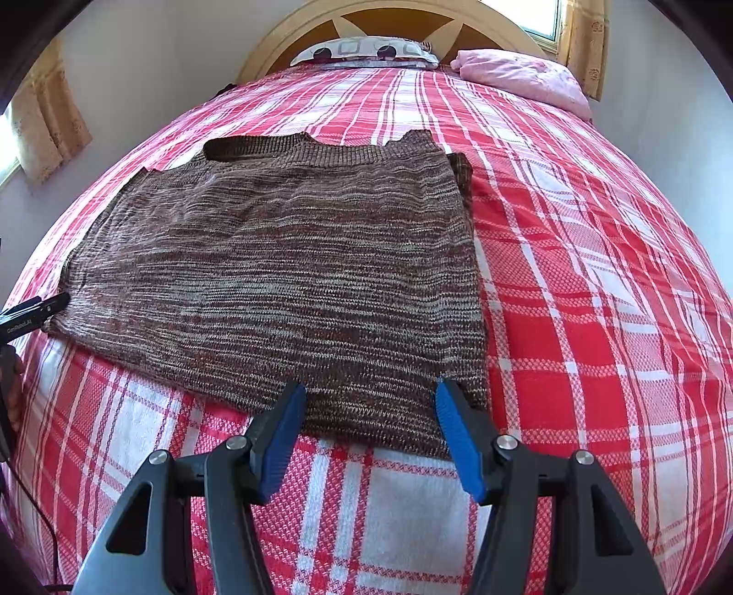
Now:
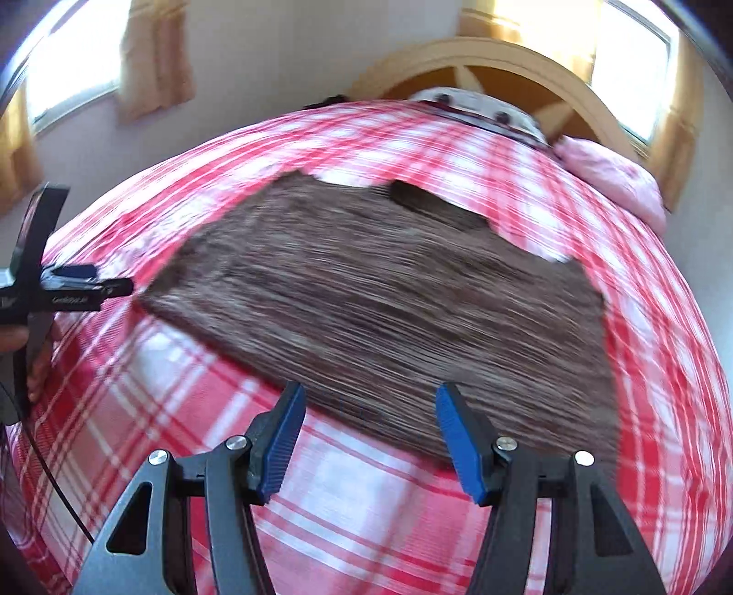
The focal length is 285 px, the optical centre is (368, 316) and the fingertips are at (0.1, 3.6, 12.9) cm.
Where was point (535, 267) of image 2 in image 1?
[360, 157]
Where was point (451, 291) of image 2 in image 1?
[233, 215]
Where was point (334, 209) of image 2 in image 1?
[160, 191]
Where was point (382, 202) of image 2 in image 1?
[200, 165]
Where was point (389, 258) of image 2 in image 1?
[181, 211]
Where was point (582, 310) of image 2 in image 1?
[424, 179]
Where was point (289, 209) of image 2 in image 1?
[127, 207]
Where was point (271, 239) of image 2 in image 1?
[110, 239]
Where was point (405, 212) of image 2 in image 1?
[216, 164]
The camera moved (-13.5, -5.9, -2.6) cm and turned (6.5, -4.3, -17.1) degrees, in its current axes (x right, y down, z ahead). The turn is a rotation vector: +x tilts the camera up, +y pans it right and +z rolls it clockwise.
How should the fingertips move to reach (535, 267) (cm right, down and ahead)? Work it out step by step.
Same point in image 1: (360, 157)
Lens distortion: too large to triangulate
Depth by eye: about 27.9 cm
Right of the camera: about 18.9 cm
Down from the camera: about -5.5 cm
Offset = (right, down, depth) - fingertips = (18.9, -5.5, 27.9) - (0.1, 3.6, 12.9) = (18.8, -9.1, 15.0) cm
Would the fingertips close on that exact spot? no
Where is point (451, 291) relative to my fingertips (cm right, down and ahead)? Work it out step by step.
Same point in image 1: (233, 215)
Lens distortion: too large to triangulate
Depth by eye: about 23.5 cm
Right of the camera: about 7.0 cm
Down from the camera: about -2.1 cm
Offset = (right, down, depth) - fingertips = (7.0, -2.1, 23.5) - (0.1, 3.6, 12.9) = (6.9, -5.7, 10.6) cm
Would the fingertips close on that exact spot? no
